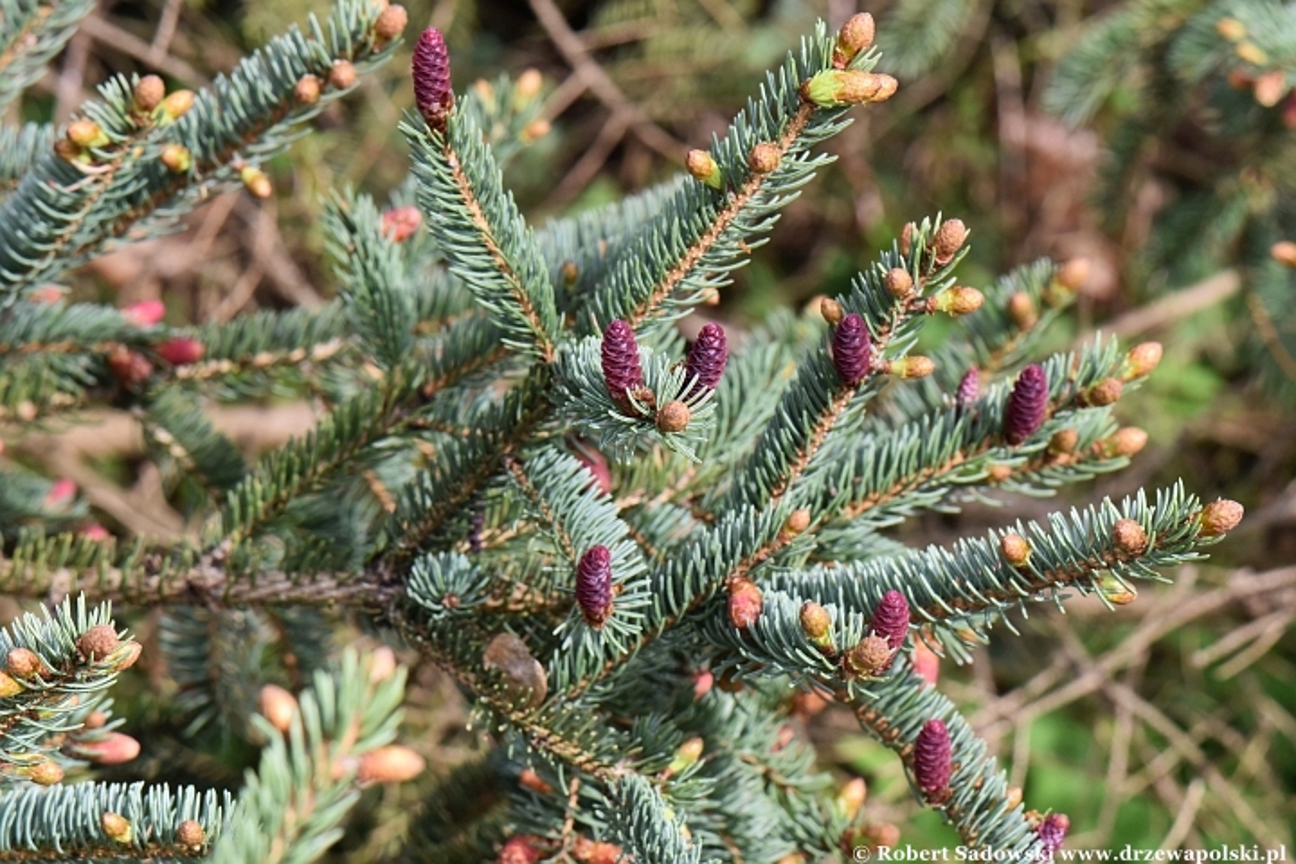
What is the length of the purple cone at (432,78) at its widest or tallest, whichever is longer (millimeters)? Answer in a sentence.
Answer:
That's around 20mm.
What is the maximum extent of the spruce branch at (989,575) (millimeters)? Tell me briefly.
Answer:
104mm, roughly.
depth from camera for the spruce branch at (989,575)
Use millimeters. Tell me briefly.
Answer:
Roughly 346mm.
